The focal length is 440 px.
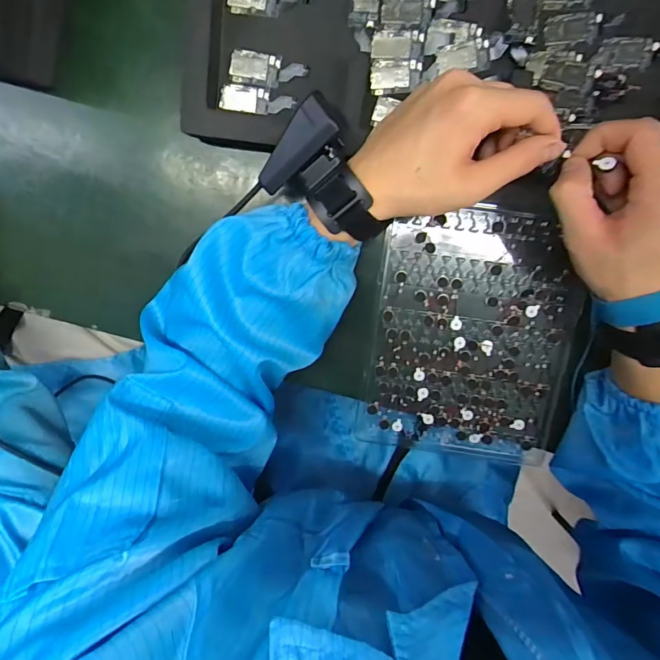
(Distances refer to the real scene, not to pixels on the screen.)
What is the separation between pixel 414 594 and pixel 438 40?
37.2 cm

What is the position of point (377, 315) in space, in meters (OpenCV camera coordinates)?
(0.041, -0.013, 0.377)

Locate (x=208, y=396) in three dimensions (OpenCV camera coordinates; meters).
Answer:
(-0.093, 0.051, 0.335)

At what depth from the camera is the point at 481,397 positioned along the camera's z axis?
1.298 feet

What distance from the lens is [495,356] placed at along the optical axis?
1.254 feet

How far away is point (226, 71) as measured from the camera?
0.339 m

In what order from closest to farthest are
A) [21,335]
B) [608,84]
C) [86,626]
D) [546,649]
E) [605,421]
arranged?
[86,626]
[546,649]
[608,84]
[605,421]
[21,335]

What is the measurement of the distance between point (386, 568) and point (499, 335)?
0.210m

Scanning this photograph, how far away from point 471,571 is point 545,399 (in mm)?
174

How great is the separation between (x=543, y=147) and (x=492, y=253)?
105mm

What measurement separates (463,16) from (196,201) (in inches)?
9.77

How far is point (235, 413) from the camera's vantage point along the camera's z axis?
0.343 meters

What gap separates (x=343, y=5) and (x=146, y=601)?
0.392m

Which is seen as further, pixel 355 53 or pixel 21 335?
pixel 21 335

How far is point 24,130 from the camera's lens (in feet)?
1.224

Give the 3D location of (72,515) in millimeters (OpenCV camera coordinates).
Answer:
(-143, 103, 244)

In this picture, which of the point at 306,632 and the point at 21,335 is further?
the point at 21,335

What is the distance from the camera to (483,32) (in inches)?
12.45

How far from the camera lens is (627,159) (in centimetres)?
26.1

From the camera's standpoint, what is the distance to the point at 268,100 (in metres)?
0.342

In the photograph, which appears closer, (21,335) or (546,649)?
(546,649)

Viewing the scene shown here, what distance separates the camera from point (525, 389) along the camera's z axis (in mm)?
392

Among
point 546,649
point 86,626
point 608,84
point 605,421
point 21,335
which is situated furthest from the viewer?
point 21,335
